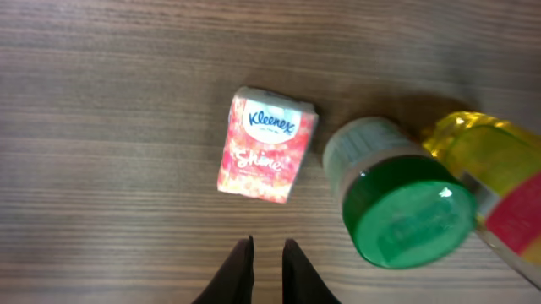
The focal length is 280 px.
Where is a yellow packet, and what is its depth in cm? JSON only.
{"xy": [499, 170], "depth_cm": 14.0}
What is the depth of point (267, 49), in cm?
17.6
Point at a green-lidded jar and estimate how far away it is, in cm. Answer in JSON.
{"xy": [406, 209], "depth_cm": 13.9}
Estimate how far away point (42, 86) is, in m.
0.18
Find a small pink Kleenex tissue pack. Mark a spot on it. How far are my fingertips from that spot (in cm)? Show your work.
Where the fingertips would meet: pixel (267, 251), depth ≈ 9.5 cm
Small pink Kleenex tissue pack: pixel (269, 146), depth ≈ 18.1 cm
Ahead = object depth - fingertip depth = 18.1 - 9.5 = 8.6 cm
Right of the fingertips ≈ 0.1 cm
Down from the fingertips ≈ -3.8 cm
Distance = √(ahead² + right² + down²) = √(8.6² + 0.1² + (-3.8)²) = 9.4 cm
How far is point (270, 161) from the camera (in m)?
0.19
